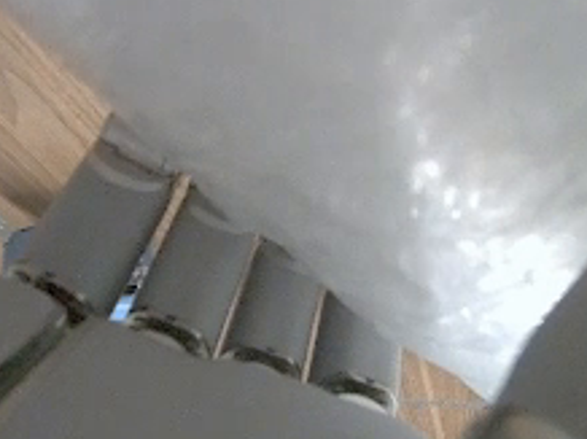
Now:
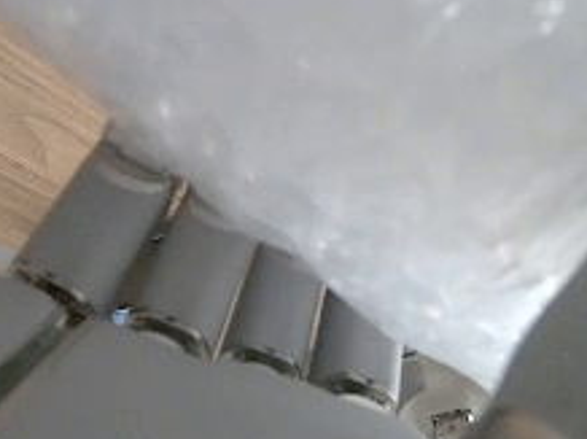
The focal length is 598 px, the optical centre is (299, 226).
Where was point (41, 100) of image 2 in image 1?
[25, 62]
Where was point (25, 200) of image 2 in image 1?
out of view
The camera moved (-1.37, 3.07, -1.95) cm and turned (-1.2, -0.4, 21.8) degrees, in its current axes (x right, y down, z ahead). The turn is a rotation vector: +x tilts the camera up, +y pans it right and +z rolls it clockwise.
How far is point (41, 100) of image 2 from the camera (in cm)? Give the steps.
Same point in image 1: (25, 62)
Lens distortion: small, but non-square pixels can throw off triangulation
Depth ≈ 27.3 cm
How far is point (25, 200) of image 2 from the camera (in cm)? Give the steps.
Same point in image 1: out of view, so can't triangulate
Depth ≈ 32.6 cm
